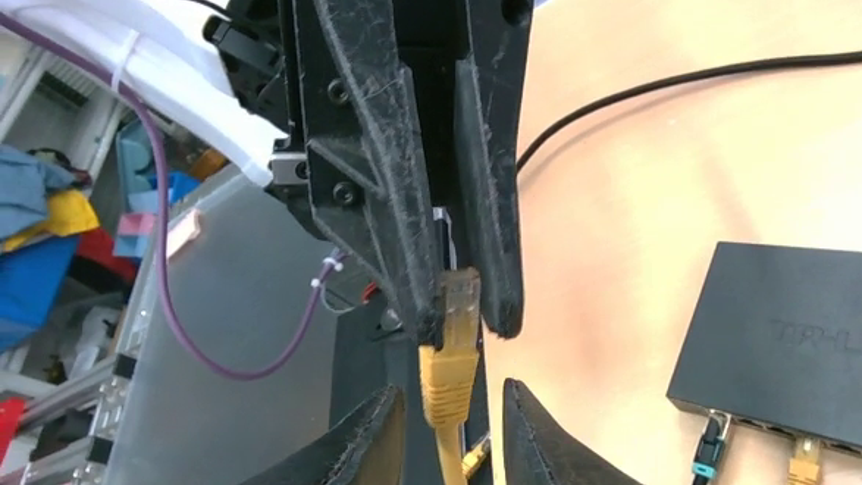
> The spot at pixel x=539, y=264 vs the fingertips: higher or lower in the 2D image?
Higher
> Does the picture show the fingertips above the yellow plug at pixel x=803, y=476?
Yes
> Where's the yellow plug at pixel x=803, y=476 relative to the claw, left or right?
Right
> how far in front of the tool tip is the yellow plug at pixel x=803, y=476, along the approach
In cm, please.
Roughly 3.5 cm
